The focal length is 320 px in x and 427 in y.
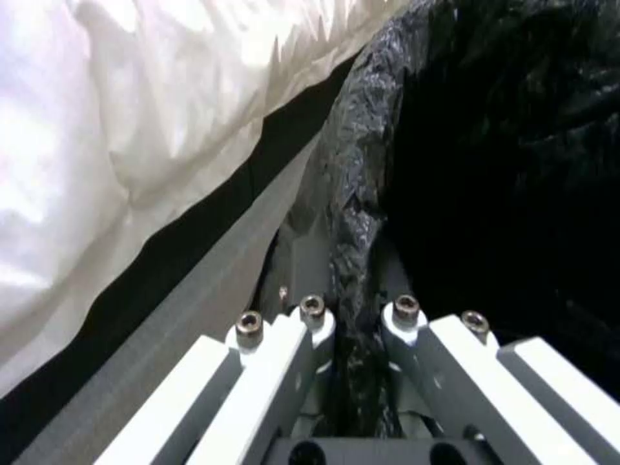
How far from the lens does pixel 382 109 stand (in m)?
0.119

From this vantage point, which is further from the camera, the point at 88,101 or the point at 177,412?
the point at 88,101

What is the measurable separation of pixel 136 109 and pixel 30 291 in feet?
0.447

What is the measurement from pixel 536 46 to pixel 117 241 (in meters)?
0.346

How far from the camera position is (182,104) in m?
0.320

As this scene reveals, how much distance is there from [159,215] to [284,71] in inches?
9.91

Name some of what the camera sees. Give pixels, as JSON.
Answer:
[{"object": "black bag", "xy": [352, 271]}]

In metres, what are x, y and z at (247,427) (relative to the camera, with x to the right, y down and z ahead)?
(-0.012, 0.028, 0.060)

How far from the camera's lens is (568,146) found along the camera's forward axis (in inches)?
7.20

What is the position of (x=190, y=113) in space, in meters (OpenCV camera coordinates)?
(-0.126, -0.094, 0.331)

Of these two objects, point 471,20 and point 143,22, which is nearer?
point 471,20

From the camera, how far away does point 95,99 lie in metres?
0.249

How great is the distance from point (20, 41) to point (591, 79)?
0.337 metres

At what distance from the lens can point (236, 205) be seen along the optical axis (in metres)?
0.530

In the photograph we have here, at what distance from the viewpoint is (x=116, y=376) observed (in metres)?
0.354

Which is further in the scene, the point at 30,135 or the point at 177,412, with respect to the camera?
the point at 30,135

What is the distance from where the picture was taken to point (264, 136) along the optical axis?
558 millimetres

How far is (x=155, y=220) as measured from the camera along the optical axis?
34.8 cm
